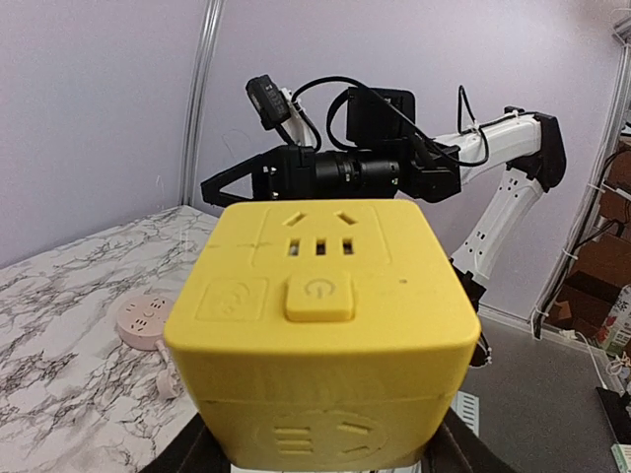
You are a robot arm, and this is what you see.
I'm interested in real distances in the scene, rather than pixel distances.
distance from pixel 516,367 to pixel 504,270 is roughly 23.6 centimetres
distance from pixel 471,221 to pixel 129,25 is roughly 89.8 centimetres
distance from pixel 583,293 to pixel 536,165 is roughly 168.6 centimetres
